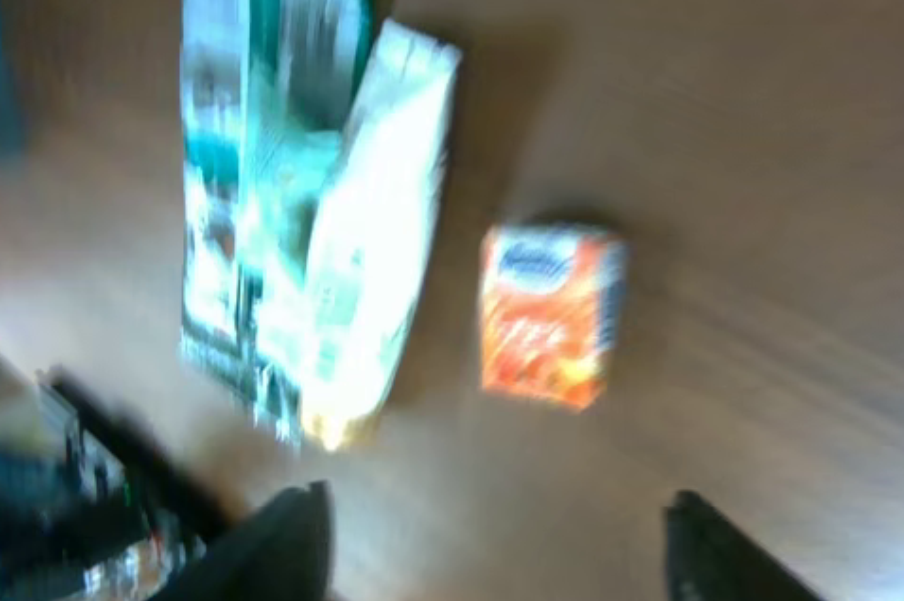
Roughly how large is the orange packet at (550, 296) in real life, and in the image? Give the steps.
Actual size ≈ 7.7 cm
Endpoints: (545, 399), (555, 226)
Size in pixels = √((555 − 545)² + (399 − 226)²) = 173 px
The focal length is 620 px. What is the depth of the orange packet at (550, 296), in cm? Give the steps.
Depth = focal length × actual size / size in pixels = 620 × 7.7 / 173 = 27.6 cm
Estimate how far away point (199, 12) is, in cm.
34.8
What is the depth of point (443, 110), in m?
0.262
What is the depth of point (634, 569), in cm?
30.2
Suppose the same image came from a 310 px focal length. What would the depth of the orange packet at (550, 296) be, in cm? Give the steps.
Depth = focal length × actual size / size in pixels = 310 × 7.7 / 173 = 13.8 cm
